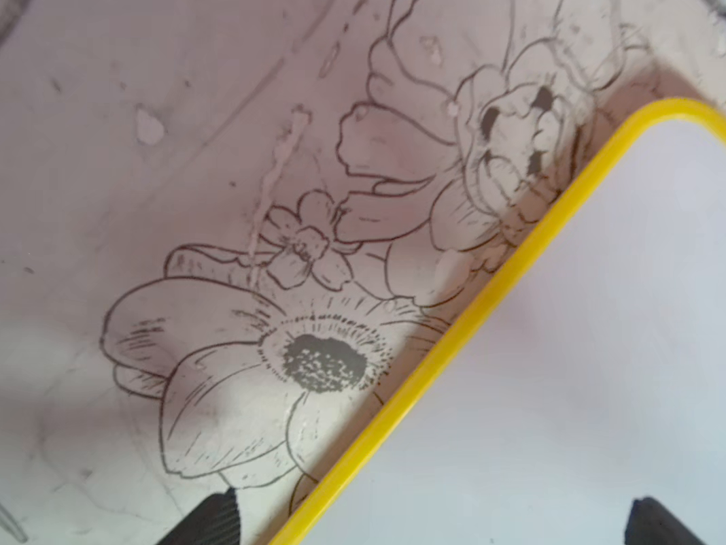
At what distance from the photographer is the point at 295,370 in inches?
4.82

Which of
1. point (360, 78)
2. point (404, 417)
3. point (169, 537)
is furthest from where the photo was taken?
point (404, 417)

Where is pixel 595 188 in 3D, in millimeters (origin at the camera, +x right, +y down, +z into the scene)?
(71, -24, 130)

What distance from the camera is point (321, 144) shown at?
0.110 metres

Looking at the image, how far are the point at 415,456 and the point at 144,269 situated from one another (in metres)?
0.085

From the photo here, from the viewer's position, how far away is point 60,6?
0.093 m

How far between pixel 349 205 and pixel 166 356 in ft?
0.173

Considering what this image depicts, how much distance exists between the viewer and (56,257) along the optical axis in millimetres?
103

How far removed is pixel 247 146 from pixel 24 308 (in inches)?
2.09

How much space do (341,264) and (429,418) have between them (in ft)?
0.168

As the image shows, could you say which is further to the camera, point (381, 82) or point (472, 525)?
point (472, 525)

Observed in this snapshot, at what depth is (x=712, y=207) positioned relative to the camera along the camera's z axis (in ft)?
0.468

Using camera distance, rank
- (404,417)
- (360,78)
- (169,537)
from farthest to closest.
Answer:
1. (404,417)
2. (360,78)
3. (169,537)

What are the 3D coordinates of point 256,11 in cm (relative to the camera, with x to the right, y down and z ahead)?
(-2.1, -5.2, 10.0)

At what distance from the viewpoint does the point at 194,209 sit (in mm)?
107

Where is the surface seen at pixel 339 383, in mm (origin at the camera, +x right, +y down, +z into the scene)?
(-5, 28, 126)

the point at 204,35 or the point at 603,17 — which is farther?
the point at 603,17

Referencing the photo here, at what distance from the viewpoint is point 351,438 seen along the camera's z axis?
131 millimetres

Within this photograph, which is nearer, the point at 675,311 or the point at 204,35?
the point at 204,35

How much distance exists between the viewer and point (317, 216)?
4.48 inches

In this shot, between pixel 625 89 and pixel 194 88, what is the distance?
11.9cm

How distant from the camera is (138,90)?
0.324ft

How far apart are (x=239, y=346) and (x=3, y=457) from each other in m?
0.049
